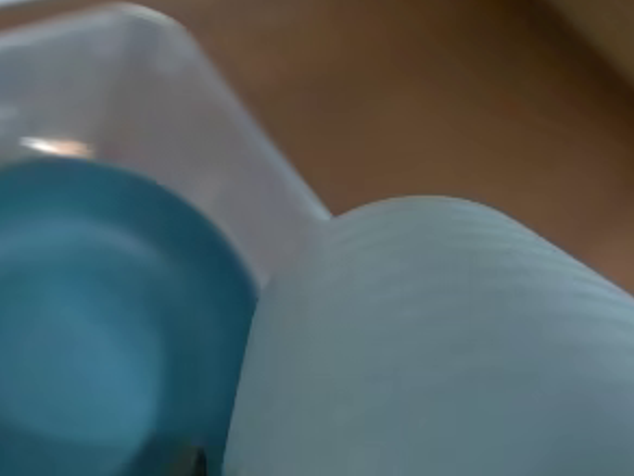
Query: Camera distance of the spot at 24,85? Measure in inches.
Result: 13.8 inches
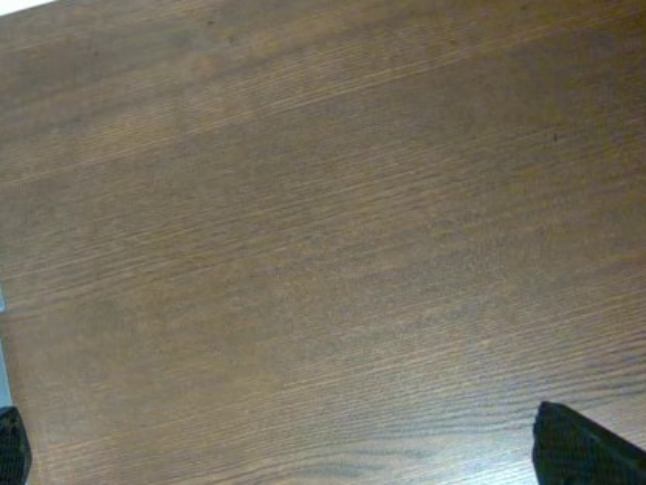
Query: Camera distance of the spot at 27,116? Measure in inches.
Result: 15.0 inches
